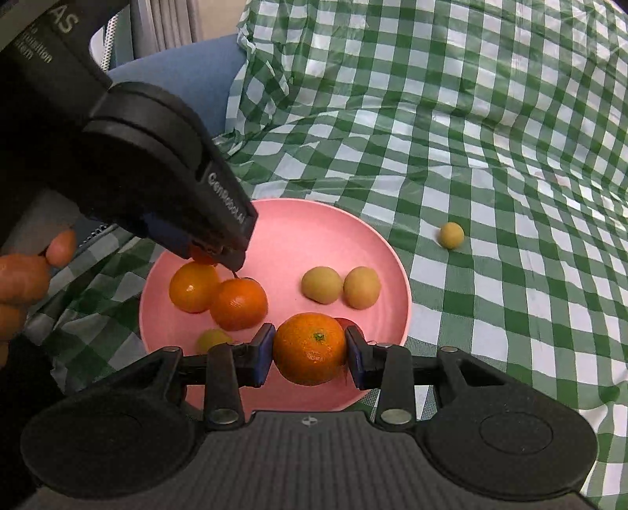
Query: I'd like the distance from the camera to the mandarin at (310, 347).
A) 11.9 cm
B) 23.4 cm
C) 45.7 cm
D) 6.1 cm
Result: A
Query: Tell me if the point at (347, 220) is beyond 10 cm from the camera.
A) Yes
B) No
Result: A
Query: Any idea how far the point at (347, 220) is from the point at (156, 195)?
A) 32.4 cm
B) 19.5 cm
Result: B
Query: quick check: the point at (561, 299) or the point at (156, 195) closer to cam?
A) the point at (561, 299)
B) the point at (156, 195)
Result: B
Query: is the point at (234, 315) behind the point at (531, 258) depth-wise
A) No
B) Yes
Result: A
